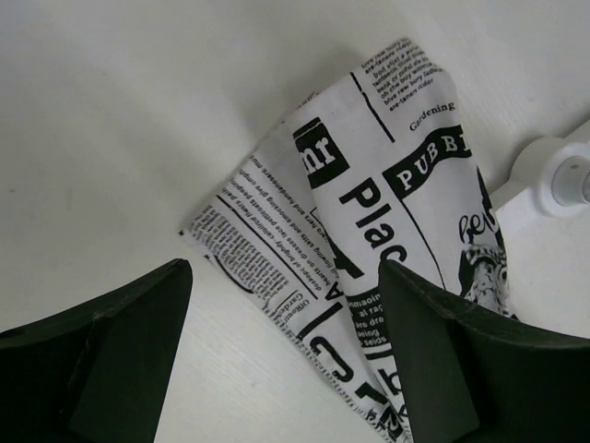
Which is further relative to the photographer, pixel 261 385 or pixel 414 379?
pixel 261 385

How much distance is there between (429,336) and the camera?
0.302ft

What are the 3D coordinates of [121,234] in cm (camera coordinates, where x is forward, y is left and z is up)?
(22.8, 11.2, -0.5)

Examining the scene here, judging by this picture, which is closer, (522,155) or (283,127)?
(283,127)

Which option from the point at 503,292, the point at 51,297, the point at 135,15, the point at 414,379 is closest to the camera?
the point at 414,379

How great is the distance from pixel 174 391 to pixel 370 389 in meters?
0.144

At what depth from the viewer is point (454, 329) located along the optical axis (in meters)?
0.078

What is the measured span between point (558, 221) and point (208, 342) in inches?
11.52

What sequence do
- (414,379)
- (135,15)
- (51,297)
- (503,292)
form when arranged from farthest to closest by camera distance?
(503,292) > (51,297) > (135,15) > (414,379)

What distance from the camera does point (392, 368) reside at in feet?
0.798

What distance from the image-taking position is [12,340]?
6.8 cm

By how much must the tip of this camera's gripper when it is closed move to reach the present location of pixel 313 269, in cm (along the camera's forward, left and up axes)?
(9.8, -1.7, -1.3)

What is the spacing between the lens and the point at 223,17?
0.213 m

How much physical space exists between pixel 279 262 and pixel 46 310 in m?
0.153

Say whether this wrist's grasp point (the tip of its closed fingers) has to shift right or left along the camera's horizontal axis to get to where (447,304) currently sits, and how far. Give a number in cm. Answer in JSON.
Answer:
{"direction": "right", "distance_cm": 4.5}

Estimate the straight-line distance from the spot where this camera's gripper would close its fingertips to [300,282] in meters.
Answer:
0.103

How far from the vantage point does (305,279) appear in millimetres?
249

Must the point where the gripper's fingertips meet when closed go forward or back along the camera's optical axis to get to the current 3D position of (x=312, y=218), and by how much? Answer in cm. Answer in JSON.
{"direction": "forward", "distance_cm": 9.2}

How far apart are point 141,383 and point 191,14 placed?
0.201 meters

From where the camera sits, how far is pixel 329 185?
0.207 m

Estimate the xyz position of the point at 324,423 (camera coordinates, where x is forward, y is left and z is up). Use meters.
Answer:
(0.291, -0.022, -0.159)

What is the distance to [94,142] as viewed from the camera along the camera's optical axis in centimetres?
21.4

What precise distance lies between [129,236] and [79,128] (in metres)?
0.070

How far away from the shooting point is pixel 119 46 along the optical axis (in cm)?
20.6

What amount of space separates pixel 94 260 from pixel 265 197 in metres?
0.116

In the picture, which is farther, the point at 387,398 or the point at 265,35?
the point at 387,398

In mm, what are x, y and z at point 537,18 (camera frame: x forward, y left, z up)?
(251, -169, 146)
